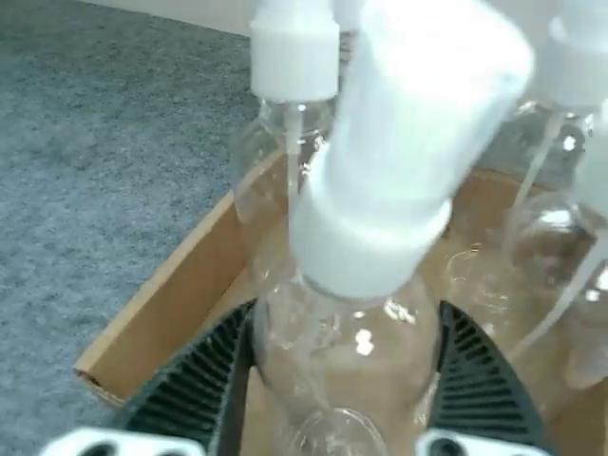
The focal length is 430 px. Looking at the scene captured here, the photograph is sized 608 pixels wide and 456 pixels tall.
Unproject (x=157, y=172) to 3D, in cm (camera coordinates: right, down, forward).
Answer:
(-9.3, -3.3, 25.4)

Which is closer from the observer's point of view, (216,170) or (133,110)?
(216,170)

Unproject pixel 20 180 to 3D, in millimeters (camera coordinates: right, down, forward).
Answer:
(-170, -28, 248)

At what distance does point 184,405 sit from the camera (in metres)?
0.08

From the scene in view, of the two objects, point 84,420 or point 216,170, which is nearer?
point 84,420

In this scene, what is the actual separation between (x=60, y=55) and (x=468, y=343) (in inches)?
15.19

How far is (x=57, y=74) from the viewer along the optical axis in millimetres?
329

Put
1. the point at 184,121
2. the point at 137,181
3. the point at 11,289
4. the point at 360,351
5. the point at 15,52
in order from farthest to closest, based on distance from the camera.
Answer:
the point at 15,52, the point at 184,121, the point at 137,181, the point at 11,289, the point at 360,351

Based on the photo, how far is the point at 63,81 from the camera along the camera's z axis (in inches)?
12.68

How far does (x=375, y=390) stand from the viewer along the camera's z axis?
0.09 m

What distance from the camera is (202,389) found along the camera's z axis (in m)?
0.09

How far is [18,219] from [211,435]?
20.9cm

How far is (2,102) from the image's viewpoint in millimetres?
304

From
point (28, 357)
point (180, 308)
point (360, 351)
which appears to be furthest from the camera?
point (28, 357)

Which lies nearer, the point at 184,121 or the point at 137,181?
the point at 137,181

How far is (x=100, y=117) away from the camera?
11.42 inches

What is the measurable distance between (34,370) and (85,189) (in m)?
0.11

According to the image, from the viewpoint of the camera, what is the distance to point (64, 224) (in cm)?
22.6

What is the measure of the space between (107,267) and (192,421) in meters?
0.15

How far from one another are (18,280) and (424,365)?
0.642ft

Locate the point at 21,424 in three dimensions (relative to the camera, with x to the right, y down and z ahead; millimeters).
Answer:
(-110, 73, 159)

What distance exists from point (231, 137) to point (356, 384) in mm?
215

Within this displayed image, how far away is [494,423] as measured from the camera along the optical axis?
0.08 metres
